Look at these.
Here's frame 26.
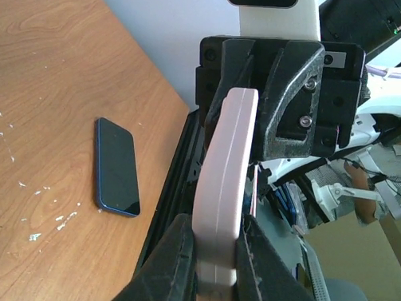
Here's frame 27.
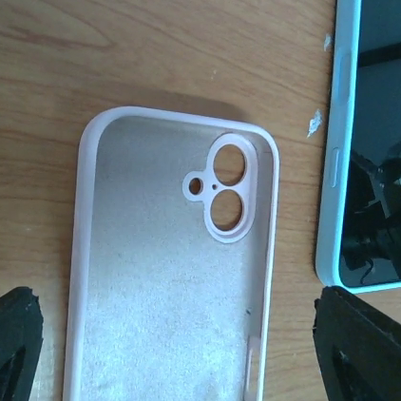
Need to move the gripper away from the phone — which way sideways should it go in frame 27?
left
